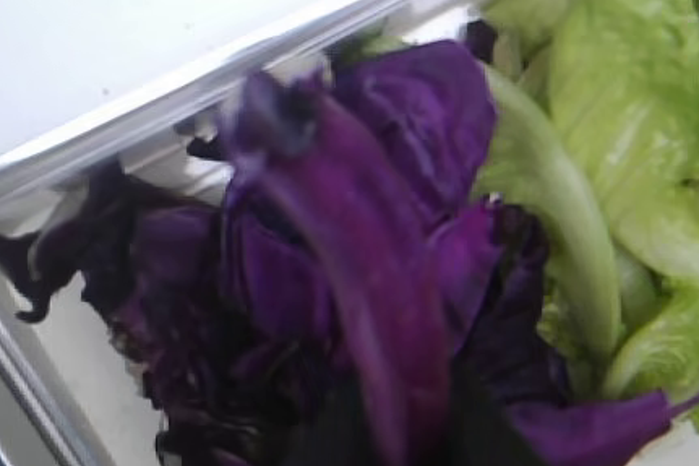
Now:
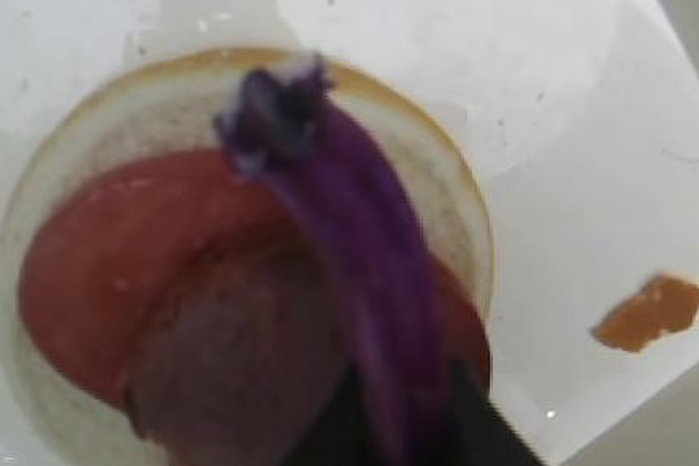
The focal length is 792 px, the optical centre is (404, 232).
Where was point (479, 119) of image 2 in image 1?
out of view
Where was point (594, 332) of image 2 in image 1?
out of view
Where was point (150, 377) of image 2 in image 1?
out of view
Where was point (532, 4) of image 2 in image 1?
out of view
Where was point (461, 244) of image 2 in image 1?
out of view
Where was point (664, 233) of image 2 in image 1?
out of view
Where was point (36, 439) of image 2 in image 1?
out of view
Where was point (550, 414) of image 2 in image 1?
out of view
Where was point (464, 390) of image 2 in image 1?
on the gripper
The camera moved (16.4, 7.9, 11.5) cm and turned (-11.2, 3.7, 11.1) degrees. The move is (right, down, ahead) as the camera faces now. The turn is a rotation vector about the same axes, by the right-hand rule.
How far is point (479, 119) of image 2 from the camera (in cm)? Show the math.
In image 1: out of view, so can't triangulate
Depth by eye ≈ 15.9 cm
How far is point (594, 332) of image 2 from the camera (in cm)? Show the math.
In image 1: out of view, so can't triangulate
Depth by eye ≈ 18.3 cm
